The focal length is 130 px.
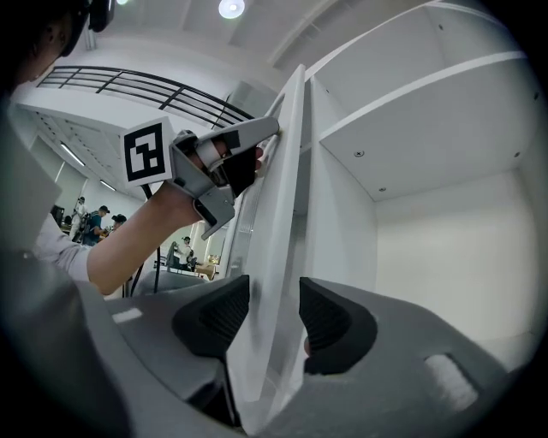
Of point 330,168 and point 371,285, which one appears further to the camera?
point 371,285

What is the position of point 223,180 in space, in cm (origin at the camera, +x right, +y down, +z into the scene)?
(-7.1, -5.0, 17.1)

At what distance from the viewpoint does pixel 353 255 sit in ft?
0.55

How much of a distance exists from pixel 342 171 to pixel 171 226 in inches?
10.12

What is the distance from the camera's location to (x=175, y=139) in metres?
0.10

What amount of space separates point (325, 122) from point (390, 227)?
0.25 meters

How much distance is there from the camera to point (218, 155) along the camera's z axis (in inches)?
5.17

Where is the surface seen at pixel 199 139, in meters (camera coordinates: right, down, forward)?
(-0.078, -0.081, 0.112)

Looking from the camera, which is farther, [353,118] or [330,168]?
[330,168]

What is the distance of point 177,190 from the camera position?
0.13 meters

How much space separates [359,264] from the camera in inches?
7.02

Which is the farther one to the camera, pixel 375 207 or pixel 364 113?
pixel 375 207

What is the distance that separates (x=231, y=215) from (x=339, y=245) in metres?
0.14

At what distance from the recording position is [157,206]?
12.6cm

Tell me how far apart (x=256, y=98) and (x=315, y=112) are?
12.348 feet

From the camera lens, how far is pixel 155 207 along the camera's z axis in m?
0.12

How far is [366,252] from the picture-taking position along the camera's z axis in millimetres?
200
